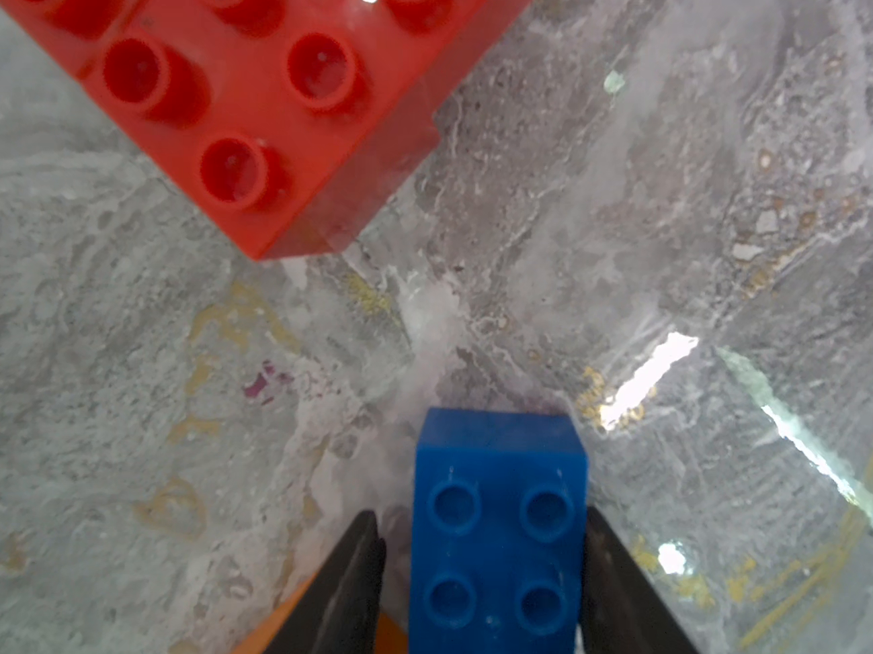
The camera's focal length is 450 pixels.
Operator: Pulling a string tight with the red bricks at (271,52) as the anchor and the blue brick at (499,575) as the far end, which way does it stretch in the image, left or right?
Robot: right
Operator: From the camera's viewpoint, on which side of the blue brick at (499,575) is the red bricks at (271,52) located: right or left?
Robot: left
